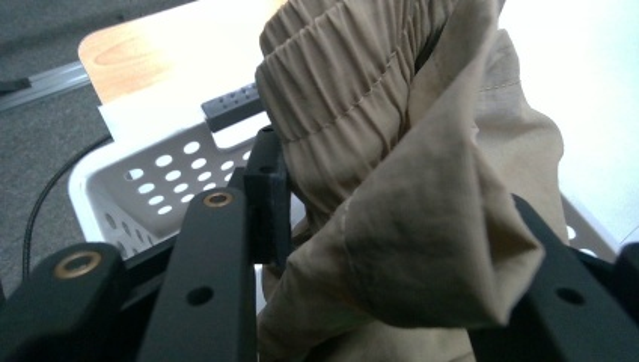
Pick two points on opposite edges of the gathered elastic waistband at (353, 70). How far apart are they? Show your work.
True size ≈ 4.1 cm
Opposite edges: (258, 70), (413, 70)
Size in the image = 413 − 258 = 155 px
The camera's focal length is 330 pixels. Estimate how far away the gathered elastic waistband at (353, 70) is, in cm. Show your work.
Depth = focal length × true size / size in the image = 330 × 4.1 / 155 = 8.7 cm
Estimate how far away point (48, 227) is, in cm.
90.3
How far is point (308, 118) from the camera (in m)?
0.09
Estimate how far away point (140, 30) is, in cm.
30.5
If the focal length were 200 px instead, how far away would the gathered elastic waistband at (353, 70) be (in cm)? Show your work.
Depth = focal length × true size / size in the image = 200 × 4.1 / 155 = 5.3 cm
